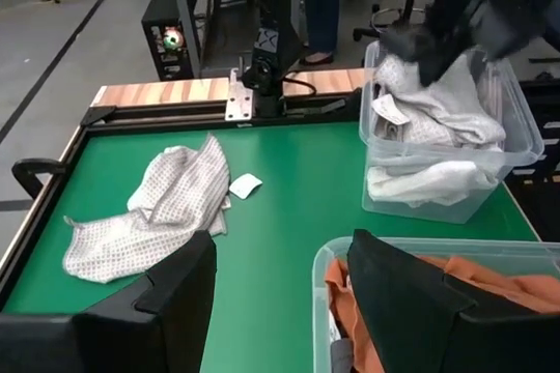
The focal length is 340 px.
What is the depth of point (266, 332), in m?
0.398
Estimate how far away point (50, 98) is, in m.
2.482
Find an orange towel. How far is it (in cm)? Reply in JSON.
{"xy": [550, 295], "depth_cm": 27.0}
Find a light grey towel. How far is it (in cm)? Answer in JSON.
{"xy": [120, 244], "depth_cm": 48.2}
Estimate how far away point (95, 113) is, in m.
0.704
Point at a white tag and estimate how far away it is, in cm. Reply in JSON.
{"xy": [384, 105], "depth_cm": 43.7}
